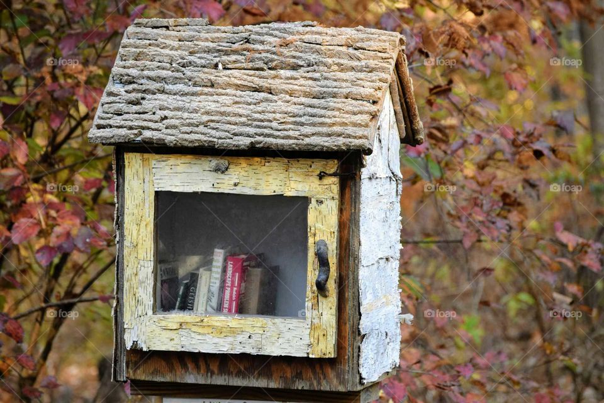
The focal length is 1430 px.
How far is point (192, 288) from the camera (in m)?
4.633
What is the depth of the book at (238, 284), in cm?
459.8
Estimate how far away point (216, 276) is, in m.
4.605
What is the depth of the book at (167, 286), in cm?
460.9
